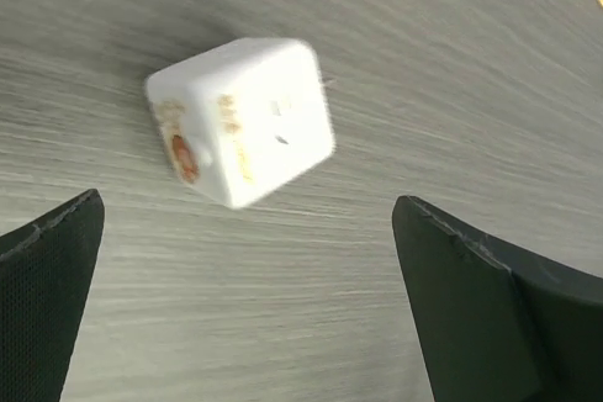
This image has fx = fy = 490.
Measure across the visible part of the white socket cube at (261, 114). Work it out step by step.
True span ≈ 7.7 cm
Opposite edges: (167, 151), (325, 90)
Span in pixels = √((325 - 167)² + (151 - 90)²) = 169 px
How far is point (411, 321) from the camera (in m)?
0.379
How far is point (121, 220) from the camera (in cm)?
22.8
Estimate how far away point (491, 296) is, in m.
0.091
